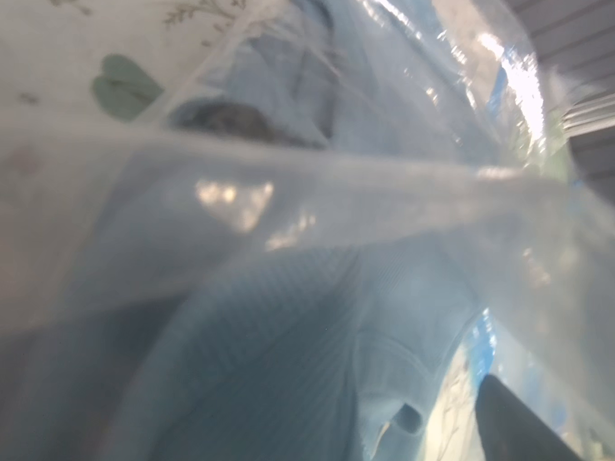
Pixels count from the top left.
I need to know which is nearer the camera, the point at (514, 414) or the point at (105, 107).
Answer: point at (514, 414)
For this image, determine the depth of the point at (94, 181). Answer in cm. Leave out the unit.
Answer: 9.0
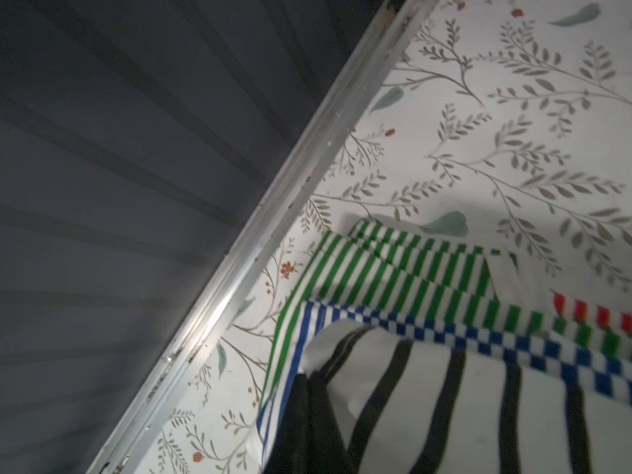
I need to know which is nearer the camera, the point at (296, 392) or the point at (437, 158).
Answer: point at (296, 392)
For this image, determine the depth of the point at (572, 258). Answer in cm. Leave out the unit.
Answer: 16.8
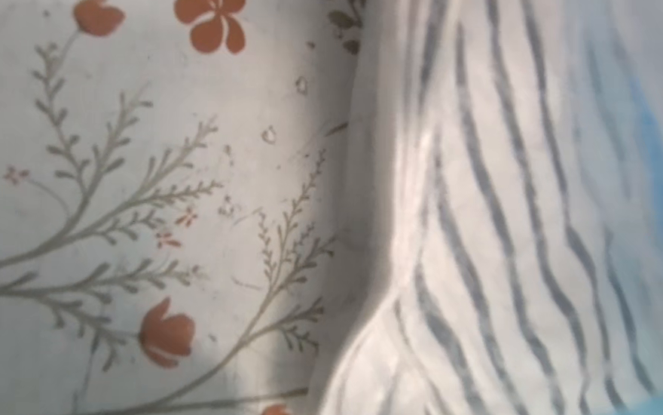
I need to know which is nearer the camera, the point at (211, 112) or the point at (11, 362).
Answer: point at (11, 362)
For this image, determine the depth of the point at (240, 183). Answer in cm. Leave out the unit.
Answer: 10.4
